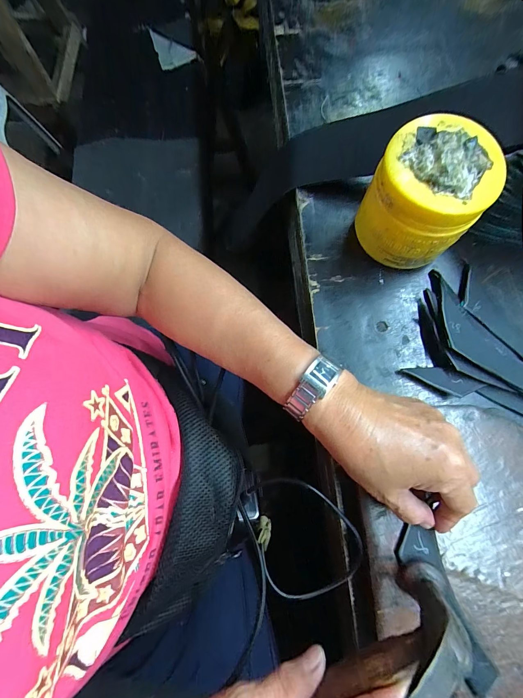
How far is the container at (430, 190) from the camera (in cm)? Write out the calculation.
Endpoints: (483, 126), (364, 251)
True size ≈ 15.6 cm
Size in pixels = √((483 - 364)² + (251 - 126)²) = 173 px
Focal length ≈ 310 px
Distance from the camera = focal length · true size / size in pixels = 310 · 15.6 / 173 = 28.0 cm
